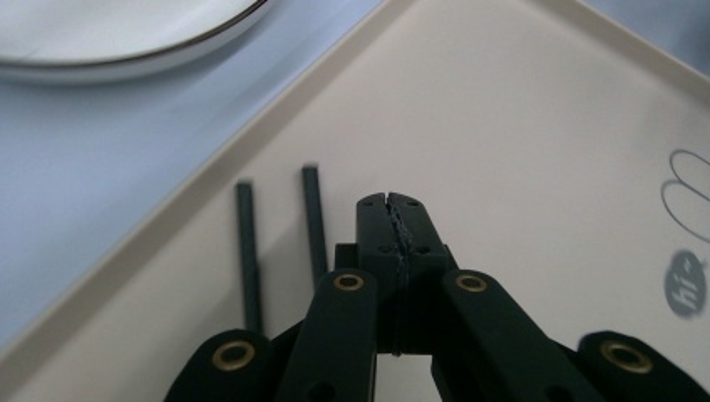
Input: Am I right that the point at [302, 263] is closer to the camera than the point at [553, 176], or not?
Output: yes
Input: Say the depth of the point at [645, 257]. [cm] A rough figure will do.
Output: 16 centimeters
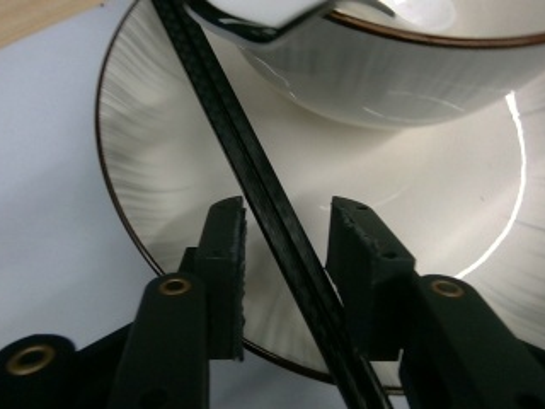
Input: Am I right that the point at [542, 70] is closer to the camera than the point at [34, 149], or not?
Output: yes
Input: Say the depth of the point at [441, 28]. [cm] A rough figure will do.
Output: 14 centimeters
